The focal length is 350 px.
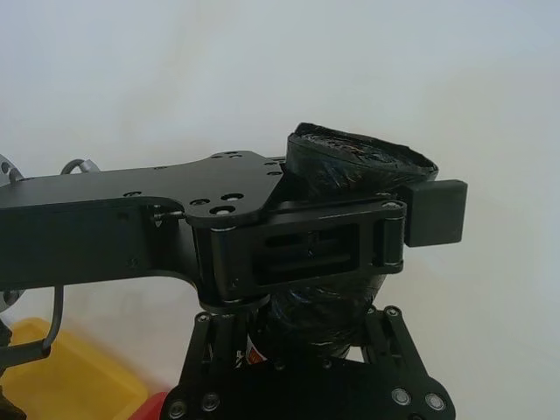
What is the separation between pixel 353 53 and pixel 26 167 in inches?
14.12

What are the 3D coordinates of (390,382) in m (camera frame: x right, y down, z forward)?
(0.032, 0.051, 0.101)

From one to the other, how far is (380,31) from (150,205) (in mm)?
209

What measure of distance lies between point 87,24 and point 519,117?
1.186ft

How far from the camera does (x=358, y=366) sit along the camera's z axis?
10.8 centimetres

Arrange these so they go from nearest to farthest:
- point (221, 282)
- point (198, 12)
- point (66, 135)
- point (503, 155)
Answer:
point (221, 282), point (503, 155), point (198, 12), point (66, 135)

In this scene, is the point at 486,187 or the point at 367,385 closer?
the point at 367,385

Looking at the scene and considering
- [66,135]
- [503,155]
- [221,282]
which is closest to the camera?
[221,282]

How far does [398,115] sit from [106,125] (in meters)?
0.260

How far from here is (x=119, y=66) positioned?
0.309 meters

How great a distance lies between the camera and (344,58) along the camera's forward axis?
244 mm

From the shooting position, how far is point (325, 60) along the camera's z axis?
0.250 meters

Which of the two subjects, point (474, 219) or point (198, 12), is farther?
point (198, 12)

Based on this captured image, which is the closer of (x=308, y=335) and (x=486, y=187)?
(x=308, y=335)

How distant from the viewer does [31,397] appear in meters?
0.361

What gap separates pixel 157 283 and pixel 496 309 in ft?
0.932

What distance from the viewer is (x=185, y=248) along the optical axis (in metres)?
0.103

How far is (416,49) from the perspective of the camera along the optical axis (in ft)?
0.736

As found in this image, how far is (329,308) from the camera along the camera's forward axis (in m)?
0.113

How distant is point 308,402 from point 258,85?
234 mm

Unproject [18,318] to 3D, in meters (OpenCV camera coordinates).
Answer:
(-0.327, 0.134, 0.424)

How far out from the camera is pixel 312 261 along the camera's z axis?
93 mm

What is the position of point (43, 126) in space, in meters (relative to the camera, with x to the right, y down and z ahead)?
(-0.246, -0.086, 0.351)
